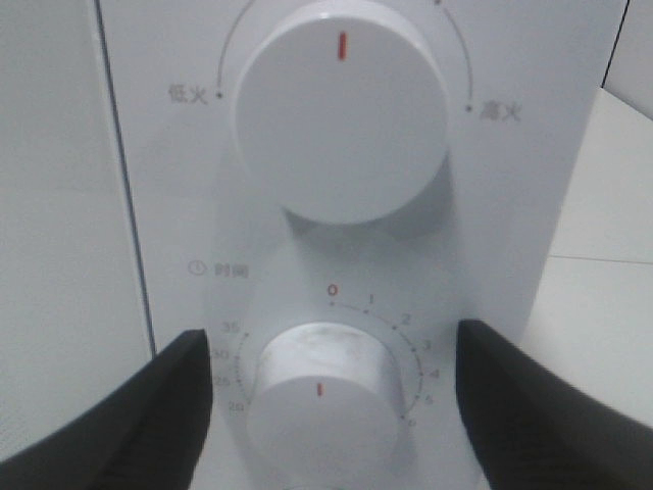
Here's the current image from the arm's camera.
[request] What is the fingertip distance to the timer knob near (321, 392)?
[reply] 0.9 cm.
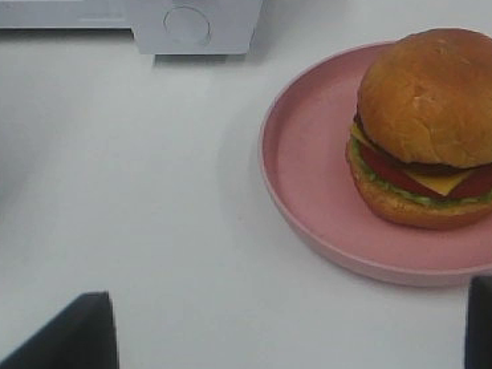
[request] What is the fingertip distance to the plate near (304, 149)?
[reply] 35.5 cm.
